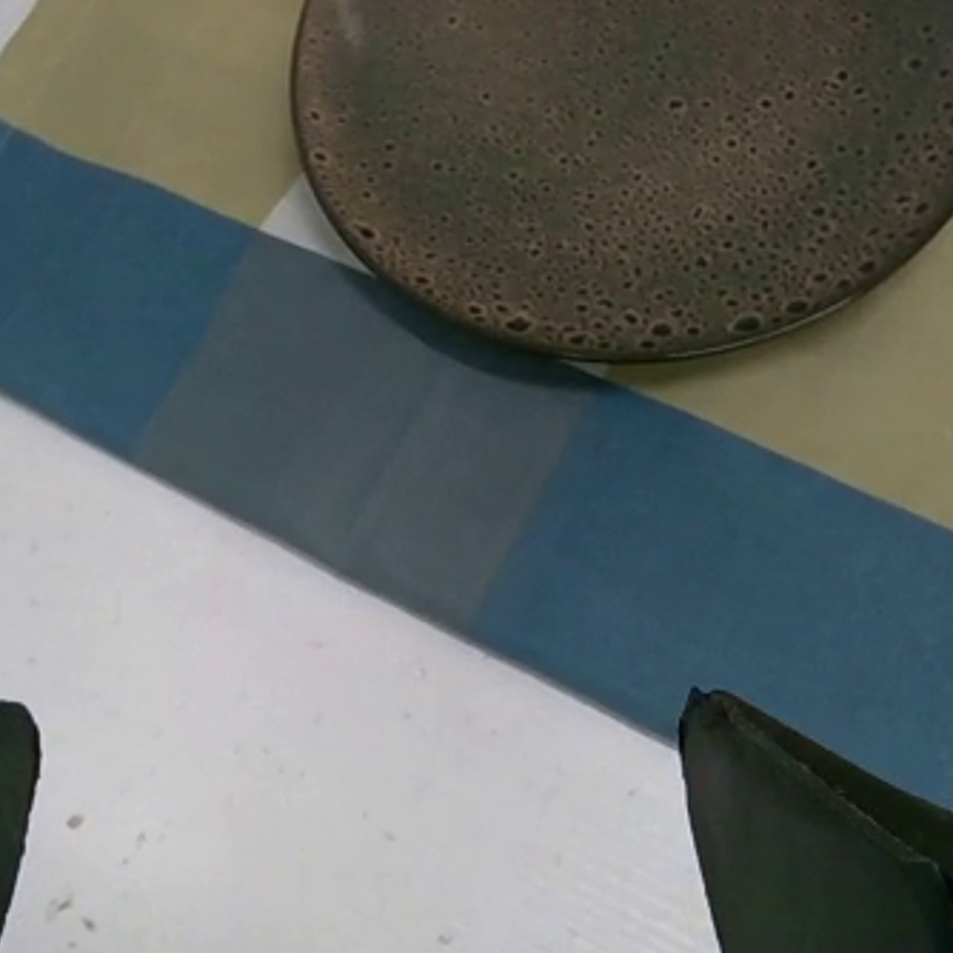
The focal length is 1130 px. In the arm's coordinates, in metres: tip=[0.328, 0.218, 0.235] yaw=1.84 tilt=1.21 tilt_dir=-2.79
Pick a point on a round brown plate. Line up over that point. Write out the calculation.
Round brown plate: pixel (614, 118)
Spot straight below the gripper: (518, 855)
Gap right in the image ≈ 0.046 m
Gap up in the image ≈ 0.243 m
Image right, in the arm's axes = (cos(yaw), sin(yaw)) = (cos(1.84), sin(1.84)) = (-0.266, 0.964)
Image up, in the arm's axes = (-sin(yaw), cos(yaw)) = (-0.964, -0.266)
Move = gap right × image right + gap up × image up = 0.046 × (-0.266, 0.964) + 0.243 × (-0.964, -0.266) = (-0.246, -0.020) m
Target = tip + move = (0.328, 0.218) + (-0.246, -0.020) = (0.082, 0.198) m
Length of the move = √((-0.246)² + (-0.020)²) = 0.247 m
Lined up before the move (within 0.02 m)? 0.247 ≥ 0.02, so no
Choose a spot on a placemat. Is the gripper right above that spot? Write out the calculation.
Placemat: pixel (908, 523)
Spot straight below the gripper: (518, 855)
Gap right in the image ≈ 0.123 m
Gap up in the image ≈ 0.094 m
Image right, in the arm's axes = (cos(yaw), sin(yaw)) = (cos(1.84), sin(1.84)) = (-0.266, 0.964)
Image up, in the arm's axes = (-sin(yaw), cos(yaw)) = (-0.964, -0.266)
Move = gap right × image right + gap up × image up = 0.123 × (-0.266, 0.964) + 0.094 × (-0.964, -0.266) = (-0.123, 0.094) m
Target = tip + move = (0.328, 0.218) + (-0.123, 0.094) = (0.205, 0.312) m
Length of the move = √((-0.123)² + 0.094²) = 0.155 m
Lined up (within 0.02 m)? 0.155 ≥ 0.02, so no
